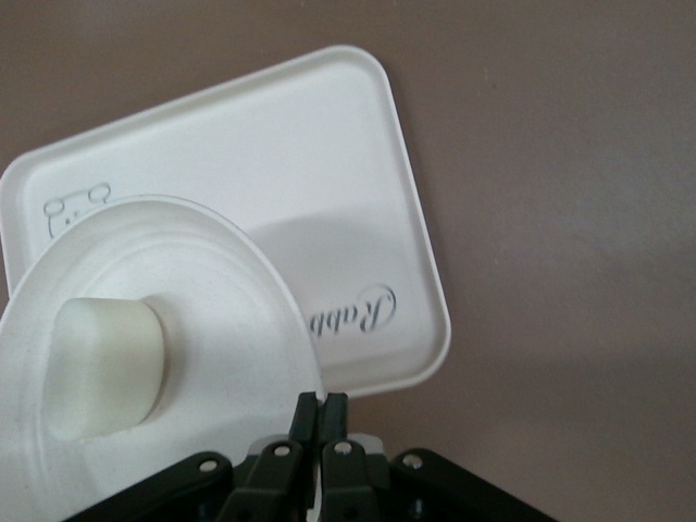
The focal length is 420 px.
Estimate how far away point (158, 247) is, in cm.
19.5
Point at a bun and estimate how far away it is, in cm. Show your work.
Location: (103, 370)
Endpoints: (101, 435), (108, 299)
Apparent size = √((108 - 101)² + (435 - 299)²) = 136 px
Actual size ≈ 5.7 cm
Depth = focal length · actual size / apparent size = 420 · 5.7 / 136 = 17.6 cm
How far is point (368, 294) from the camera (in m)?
0.263
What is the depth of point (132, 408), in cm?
18.4
